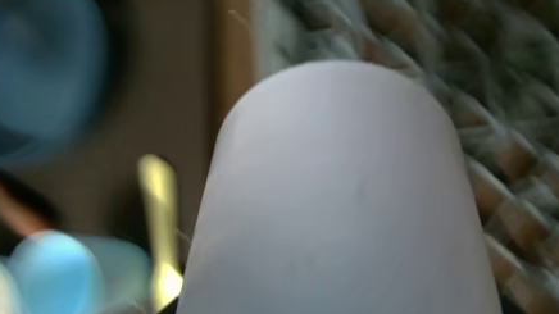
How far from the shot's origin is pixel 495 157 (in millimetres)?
298

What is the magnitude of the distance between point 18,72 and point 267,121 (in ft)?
1.662

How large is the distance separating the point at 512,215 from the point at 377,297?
0.273 metres

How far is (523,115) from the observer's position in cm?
29.5

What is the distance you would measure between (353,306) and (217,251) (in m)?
0.029

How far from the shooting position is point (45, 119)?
1.574ft

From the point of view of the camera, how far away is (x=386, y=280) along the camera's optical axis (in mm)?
67

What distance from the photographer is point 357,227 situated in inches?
2.84

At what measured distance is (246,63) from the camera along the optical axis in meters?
0.408

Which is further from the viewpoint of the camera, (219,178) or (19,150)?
(19,150)

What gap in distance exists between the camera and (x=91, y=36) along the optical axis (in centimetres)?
44.7

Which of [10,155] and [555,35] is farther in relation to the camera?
[10,155]

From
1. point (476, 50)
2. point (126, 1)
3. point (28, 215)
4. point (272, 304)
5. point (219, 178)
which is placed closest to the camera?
point (272, 304)

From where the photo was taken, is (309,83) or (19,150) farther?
(19,150)

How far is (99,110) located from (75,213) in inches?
4.22

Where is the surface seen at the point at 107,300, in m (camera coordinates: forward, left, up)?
(0.339, 0.135, -0.114)

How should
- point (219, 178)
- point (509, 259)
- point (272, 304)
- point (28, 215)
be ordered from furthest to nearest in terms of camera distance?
point (28, 215) > point (509, 259) > point (219, 178) > point (272, 304)

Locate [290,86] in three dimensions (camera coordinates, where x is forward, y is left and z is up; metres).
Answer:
(0.097, -0.003, 0.016)

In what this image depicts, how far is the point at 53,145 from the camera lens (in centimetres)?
42.4

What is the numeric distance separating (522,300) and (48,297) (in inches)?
14.26

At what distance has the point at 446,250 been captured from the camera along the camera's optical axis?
74 millimetres

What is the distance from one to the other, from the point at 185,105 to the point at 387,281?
0.376 metres

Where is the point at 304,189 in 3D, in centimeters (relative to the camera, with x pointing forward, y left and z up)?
(7.8, -0.5, -0.6)
